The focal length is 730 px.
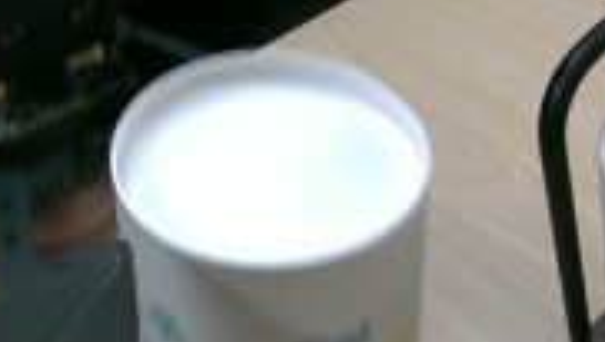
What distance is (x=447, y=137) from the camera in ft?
1.219

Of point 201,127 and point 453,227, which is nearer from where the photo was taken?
point 201,127

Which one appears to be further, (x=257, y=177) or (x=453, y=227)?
(x=453, y=227)

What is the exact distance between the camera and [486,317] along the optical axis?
27.5 centimetres

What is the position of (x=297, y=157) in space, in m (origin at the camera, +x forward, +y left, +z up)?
(0.126, 0.001, 0.002)

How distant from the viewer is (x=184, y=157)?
12.6cm

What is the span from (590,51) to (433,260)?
0.157 m

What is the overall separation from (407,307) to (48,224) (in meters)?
0.101

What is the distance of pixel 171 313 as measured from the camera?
0.392 feet

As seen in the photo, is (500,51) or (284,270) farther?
(500,51)

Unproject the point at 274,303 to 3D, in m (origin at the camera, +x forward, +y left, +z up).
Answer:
(0.111, 0.004, -0.021)

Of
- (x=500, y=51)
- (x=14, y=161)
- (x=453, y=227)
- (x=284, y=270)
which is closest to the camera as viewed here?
(x=284, y=270)

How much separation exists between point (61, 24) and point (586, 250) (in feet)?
0.688

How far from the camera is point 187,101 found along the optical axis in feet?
0.446

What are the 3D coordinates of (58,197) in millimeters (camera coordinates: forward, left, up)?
(188, 62, -7)

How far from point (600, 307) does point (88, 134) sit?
7.46 inches

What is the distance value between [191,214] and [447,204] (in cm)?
23.3

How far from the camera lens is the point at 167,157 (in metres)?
0.126

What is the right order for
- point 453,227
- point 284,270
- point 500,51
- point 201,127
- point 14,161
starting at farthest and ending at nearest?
1. point 500,51
2. point 453,227
3. point 14,161
4. point 201,127
5. point 284,270

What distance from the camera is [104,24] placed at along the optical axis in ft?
0.648

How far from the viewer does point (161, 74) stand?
0.686 feet

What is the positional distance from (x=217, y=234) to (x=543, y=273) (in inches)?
8.02

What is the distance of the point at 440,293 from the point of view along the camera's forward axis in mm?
292
